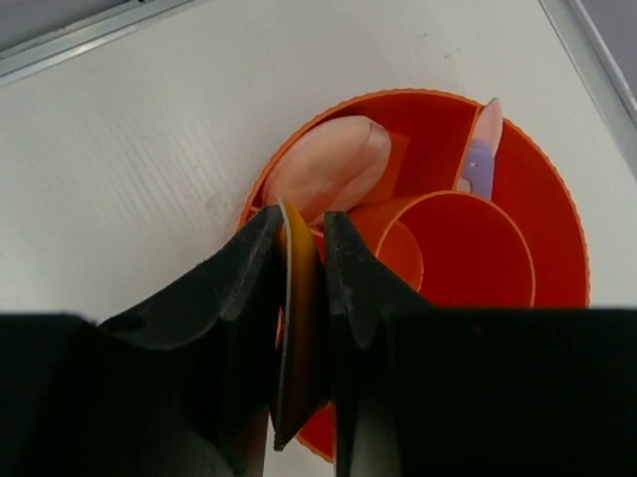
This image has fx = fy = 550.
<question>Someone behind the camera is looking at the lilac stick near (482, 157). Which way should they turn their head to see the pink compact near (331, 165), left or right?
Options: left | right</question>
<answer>left</answer>
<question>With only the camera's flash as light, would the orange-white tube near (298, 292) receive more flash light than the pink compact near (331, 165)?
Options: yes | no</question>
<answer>yes</answer>
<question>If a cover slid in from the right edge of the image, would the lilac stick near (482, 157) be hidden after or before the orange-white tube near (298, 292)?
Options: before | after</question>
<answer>before</answer>
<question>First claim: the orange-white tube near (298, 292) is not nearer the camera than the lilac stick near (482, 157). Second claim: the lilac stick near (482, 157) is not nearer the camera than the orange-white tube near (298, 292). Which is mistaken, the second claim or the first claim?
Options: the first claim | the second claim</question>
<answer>the first claim</answer>
